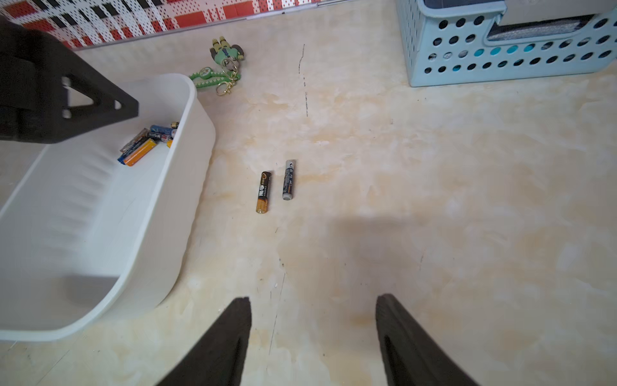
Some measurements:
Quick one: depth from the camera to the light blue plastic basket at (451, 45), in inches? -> Approx. 8.4 inches
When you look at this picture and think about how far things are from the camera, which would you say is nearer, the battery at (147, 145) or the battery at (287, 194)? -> The battery at (287, 194)
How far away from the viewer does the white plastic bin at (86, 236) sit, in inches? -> Approx. 9.9 inches
